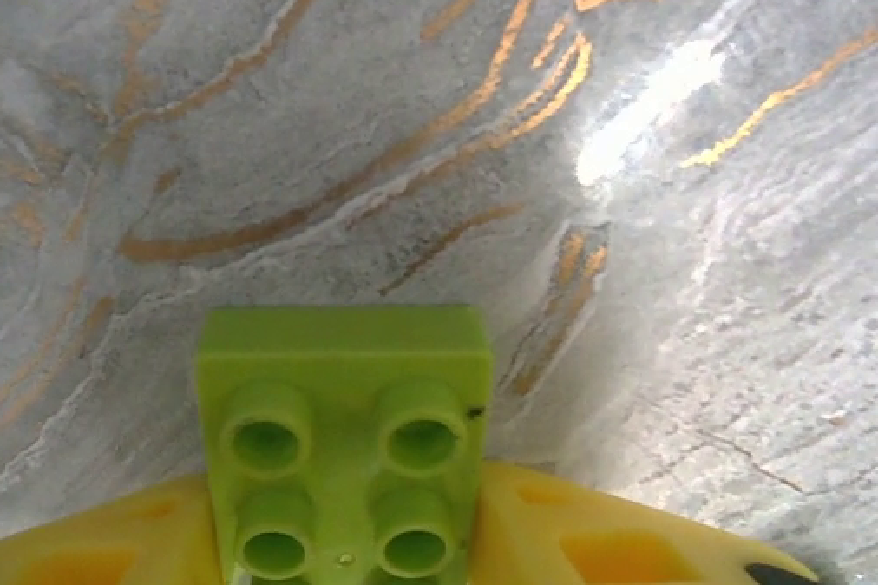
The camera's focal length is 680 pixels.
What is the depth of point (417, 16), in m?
0.06
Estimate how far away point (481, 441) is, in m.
0.07
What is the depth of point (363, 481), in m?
0.08
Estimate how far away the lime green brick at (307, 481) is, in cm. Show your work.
True size ≈ 3.0 cm
Opposite edges: (210, 481), (478, 481)
Apparent size = 478 - 210 = 268 px
Distance from the camera = focal length * true size / apparent size = 680 * 3.0 / 268 = 7.6 cm
